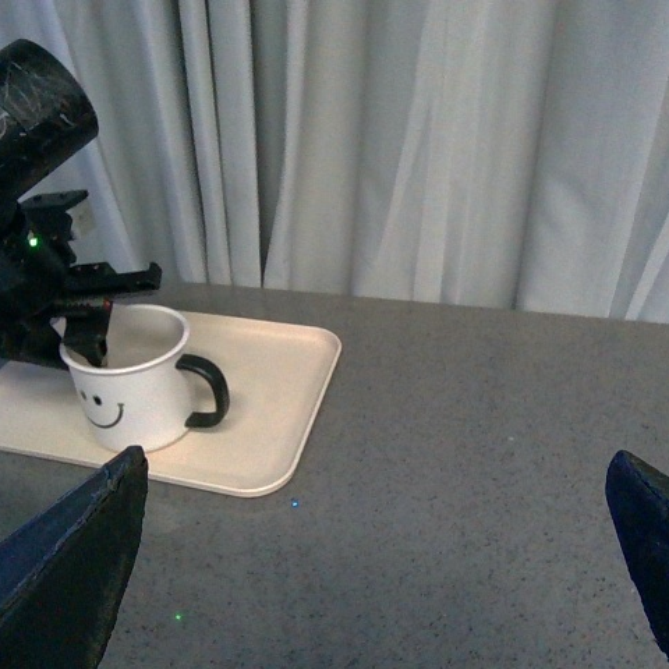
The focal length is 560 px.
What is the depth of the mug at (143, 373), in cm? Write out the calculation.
Actual size ~ 9.0 cm
Edge pixels: (80, 401), (190, 354)
Apparent size = sqrt((190 - 80)**2 + (401 - 354)**2) = 120 px
Distance = focal length * actual size / apparent size = 560 * 9.0 / 120 = 42.0 cm
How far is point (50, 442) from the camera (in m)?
0.457
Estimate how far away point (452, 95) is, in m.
0.510
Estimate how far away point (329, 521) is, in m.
0.388
